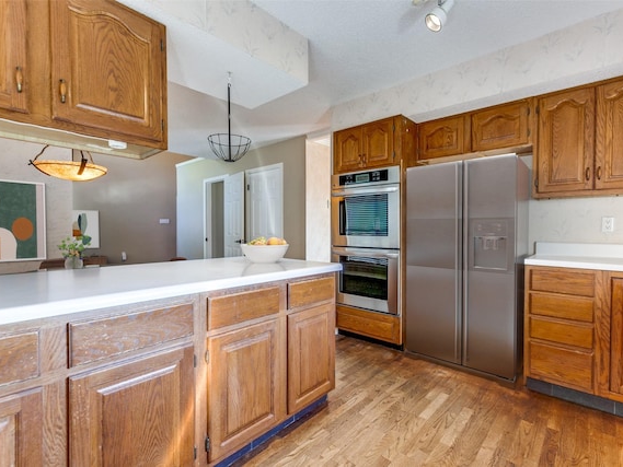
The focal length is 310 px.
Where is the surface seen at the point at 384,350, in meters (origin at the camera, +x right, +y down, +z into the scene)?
(0.72, 1.14, 2.96)

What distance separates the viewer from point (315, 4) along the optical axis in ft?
6.44

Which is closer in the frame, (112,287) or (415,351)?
(112,287)

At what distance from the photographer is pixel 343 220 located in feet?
10.8

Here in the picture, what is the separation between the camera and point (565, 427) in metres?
1.76

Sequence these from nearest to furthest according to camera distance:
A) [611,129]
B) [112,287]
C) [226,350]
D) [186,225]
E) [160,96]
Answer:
[112,287] < [226,350] < [160,96] < [611,129] < [186,225]

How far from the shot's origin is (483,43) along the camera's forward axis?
2324 millimetres

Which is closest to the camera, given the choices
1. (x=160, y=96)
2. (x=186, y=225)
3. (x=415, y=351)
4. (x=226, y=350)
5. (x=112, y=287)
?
(x=112, y=287)

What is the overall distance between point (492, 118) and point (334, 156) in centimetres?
154

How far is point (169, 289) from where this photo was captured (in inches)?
48.1

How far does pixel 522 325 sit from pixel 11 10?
11.3ft

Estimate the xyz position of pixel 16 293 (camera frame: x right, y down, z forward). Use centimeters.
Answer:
(-103, 21, 111)

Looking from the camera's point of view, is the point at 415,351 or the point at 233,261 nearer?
the point at 233,261

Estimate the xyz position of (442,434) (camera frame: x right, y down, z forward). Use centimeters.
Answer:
(75, 114, 172)

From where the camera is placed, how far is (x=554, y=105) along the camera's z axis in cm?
227

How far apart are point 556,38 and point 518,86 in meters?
0.36

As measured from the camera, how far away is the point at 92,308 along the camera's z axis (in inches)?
41.1

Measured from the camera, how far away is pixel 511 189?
7.29ft

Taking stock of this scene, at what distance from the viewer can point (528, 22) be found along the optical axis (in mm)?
2073

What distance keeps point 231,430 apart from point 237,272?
0.74 m

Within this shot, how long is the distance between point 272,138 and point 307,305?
11.8ft

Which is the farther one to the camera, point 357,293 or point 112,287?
point 357,293

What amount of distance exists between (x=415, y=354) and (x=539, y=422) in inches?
42.0
